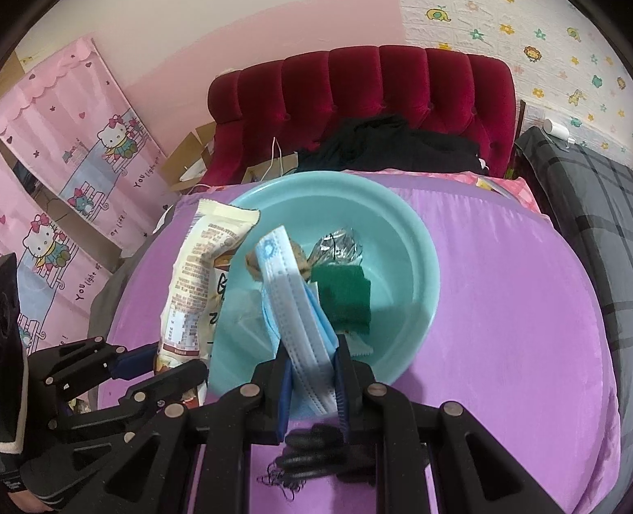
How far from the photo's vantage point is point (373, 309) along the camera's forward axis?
0.282 m

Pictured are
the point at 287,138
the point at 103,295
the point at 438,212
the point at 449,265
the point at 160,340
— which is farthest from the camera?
the point at 287,138

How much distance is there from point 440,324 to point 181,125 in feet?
4.839

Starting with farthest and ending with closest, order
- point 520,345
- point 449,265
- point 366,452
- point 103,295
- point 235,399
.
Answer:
point 103,295
point 449,265
point 520,345
point 366,452
point 235,399

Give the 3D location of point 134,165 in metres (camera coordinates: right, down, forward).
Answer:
(-0.979, -0.521, 1.030)

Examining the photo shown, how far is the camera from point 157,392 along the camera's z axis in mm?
102

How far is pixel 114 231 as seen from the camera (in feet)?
3.081

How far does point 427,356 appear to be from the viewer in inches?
9.48

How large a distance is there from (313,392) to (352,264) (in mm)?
196

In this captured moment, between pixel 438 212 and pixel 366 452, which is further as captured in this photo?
pixel 438 212

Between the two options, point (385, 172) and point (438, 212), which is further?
point (385, 172)

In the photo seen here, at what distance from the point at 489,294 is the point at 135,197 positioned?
1.487 m

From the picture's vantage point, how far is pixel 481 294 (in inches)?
10.16

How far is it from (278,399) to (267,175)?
3.085ft

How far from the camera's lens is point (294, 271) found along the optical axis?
0.103 metres

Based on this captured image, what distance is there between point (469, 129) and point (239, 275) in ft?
3.029

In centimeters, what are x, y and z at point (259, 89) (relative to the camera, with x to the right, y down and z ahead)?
(-22.0, -66.5, 81.0)

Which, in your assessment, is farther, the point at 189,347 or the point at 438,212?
the point at 438,212

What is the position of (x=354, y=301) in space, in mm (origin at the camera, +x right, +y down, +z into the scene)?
(39, 45, 250)

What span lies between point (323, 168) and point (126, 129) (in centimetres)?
111.3

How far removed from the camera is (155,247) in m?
0.430

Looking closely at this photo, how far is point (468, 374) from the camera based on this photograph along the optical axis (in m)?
0.214

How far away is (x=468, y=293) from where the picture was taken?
10.40 inches
